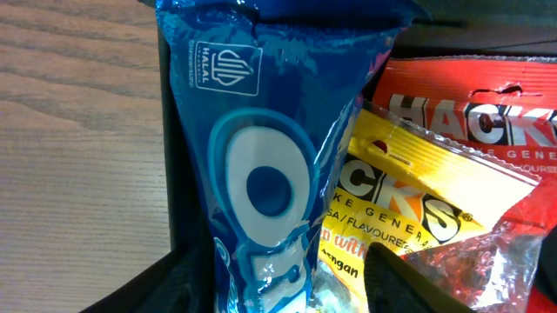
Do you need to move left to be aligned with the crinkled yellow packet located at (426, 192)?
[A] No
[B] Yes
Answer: A
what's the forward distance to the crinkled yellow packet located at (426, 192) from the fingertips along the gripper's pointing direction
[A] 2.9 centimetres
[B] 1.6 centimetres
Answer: B
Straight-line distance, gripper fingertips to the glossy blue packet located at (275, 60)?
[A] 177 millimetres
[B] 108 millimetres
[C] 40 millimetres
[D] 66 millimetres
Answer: D
